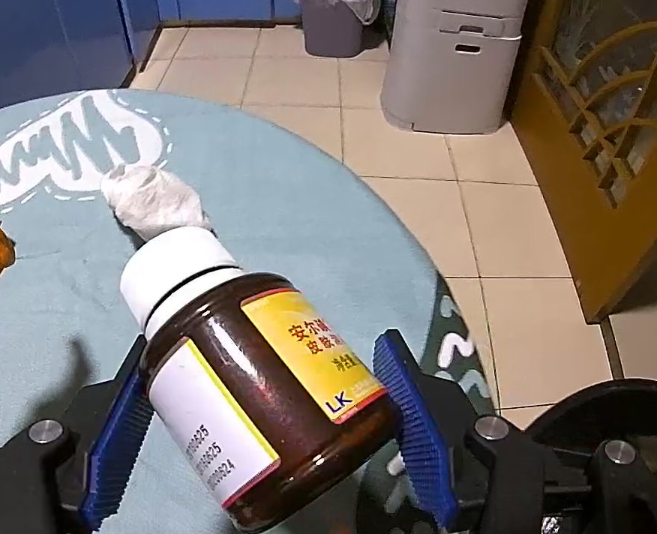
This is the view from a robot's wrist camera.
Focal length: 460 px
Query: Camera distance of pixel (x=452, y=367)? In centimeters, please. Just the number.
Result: 21.4
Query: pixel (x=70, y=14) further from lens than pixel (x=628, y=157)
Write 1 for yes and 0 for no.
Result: 1
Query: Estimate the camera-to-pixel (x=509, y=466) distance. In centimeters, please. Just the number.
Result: 6.8
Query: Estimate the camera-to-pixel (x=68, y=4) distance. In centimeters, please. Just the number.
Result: 87.1
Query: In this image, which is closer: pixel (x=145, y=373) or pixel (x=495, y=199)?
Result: pixel (x=145, y=373)
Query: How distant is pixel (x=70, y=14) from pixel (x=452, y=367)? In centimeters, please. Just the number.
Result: 118.5
